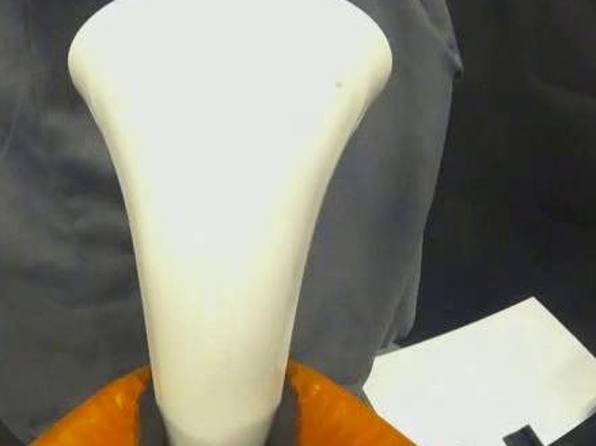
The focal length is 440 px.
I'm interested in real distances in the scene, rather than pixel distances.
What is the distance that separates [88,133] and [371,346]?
1.041 ft

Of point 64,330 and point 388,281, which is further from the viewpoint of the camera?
point 388,281

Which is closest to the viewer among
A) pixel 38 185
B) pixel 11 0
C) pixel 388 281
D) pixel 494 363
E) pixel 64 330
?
pixel 11 0

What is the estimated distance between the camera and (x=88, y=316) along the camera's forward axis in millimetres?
277

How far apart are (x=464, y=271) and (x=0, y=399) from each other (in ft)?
4.148

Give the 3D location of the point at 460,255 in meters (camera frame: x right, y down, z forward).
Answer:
(0.506, 0.125, 1.285)

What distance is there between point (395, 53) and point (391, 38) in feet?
0.037

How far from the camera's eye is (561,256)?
103.6 centimetres

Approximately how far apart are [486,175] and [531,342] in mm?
550

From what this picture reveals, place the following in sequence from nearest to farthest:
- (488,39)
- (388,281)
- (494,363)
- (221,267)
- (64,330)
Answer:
(221,267), (64,330), (388,281), (494,363), (488,39)

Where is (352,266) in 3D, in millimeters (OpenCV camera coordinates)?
(42, 38, 332)

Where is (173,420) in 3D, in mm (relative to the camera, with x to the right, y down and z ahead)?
(-30, 63, 104)

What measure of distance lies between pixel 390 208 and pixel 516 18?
0.970m

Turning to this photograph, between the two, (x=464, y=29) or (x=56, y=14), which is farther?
(x=464, y=29)

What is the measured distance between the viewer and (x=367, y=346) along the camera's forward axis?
1.274 feet

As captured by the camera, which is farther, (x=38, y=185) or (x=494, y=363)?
(x=494, y=363)

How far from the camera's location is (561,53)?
0.857 m

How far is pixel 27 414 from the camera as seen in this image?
296mm

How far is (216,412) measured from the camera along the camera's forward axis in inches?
4.06

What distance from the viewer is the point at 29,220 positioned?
0.751 feet

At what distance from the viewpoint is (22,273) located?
24.3 cm

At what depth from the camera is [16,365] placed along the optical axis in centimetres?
27.3

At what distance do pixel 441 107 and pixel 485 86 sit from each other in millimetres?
946
